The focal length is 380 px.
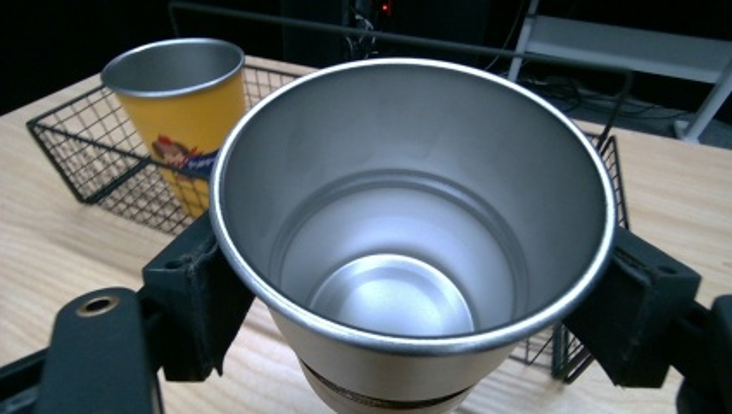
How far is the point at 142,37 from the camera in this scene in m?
1.05

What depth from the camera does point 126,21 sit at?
100.9 centimetres

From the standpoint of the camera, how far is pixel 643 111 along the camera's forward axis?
1667 mm

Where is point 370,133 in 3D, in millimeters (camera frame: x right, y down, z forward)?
(1, -19, 100)

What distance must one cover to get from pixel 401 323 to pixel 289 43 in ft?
4.56

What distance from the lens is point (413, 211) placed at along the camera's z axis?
0.378 ft

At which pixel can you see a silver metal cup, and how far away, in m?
(406, 250), 0.123 m

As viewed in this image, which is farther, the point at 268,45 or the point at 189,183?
the point at 268,45

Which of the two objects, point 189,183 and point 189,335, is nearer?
point 189,335

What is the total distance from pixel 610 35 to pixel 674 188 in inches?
55.86

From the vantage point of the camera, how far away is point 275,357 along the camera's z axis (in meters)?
0.21

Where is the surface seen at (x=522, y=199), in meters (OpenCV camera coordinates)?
(0.038, -0.002, 0.091)

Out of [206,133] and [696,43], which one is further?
[696,43]

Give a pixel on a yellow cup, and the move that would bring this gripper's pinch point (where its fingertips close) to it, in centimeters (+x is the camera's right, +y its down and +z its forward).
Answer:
(187, 104), offset (-11.1, -6.5, 10.2)

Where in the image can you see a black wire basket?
[76, 137]

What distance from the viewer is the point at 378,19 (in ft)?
5.84

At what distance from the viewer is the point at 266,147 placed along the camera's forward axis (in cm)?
8.3

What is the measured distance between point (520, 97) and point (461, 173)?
25 mm

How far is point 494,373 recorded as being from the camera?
0.21 m

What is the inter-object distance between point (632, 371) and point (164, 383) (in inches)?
8.64
